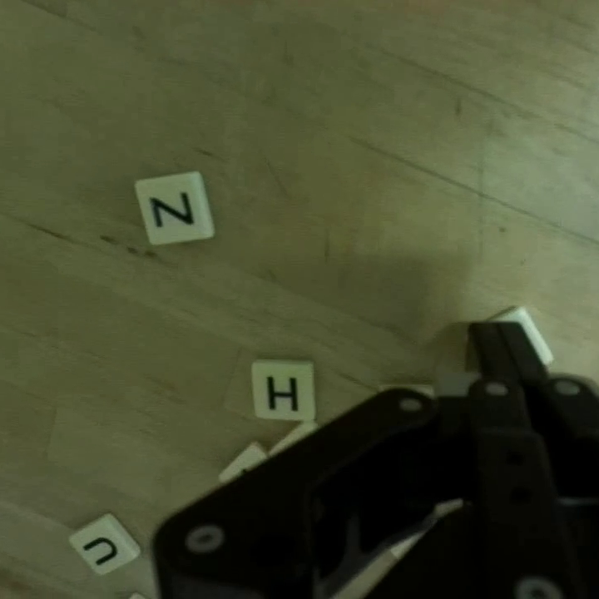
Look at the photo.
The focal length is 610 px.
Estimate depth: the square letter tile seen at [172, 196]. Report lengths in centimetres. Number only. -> 17.1
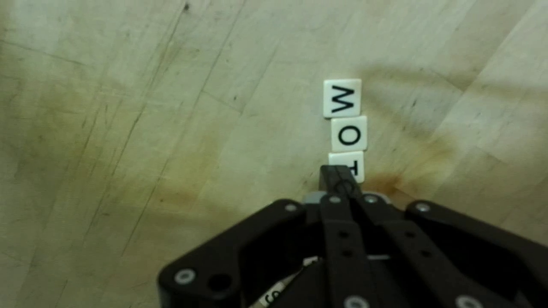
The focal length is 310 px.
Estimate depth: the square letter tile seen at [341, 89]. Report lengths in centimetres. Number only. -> 15.8
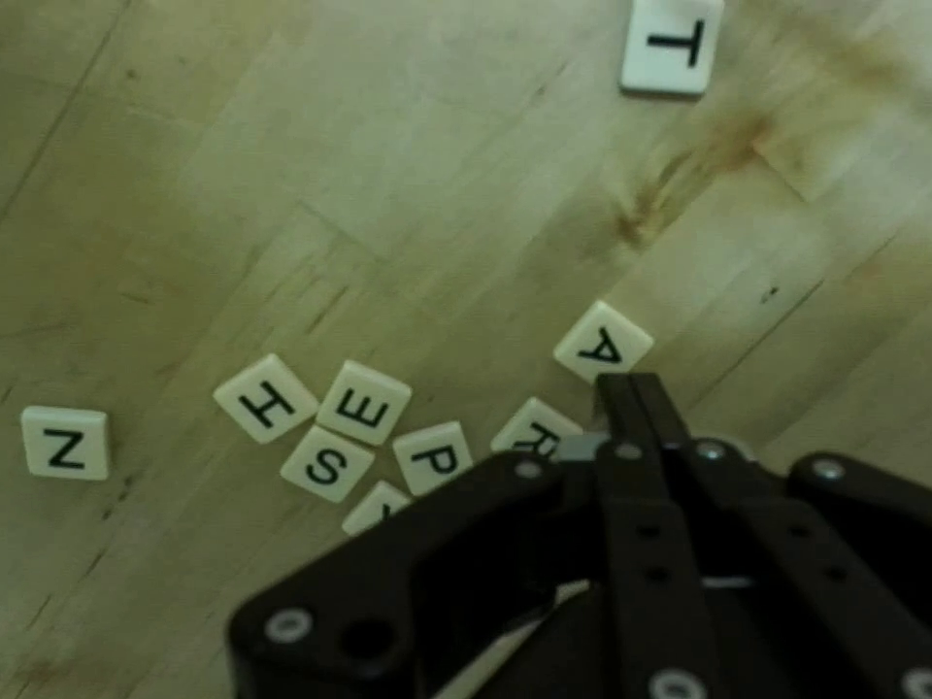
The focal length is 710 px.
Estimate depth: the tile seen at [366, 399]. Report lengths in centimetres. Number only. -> 18.0
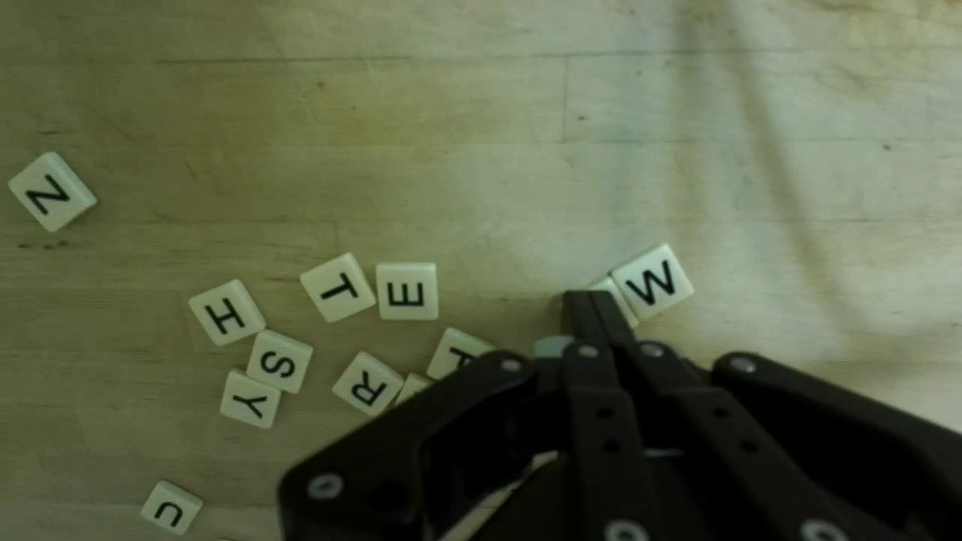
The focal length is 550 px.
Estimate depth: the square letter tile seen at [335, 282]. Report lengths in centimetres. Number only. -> 17.6
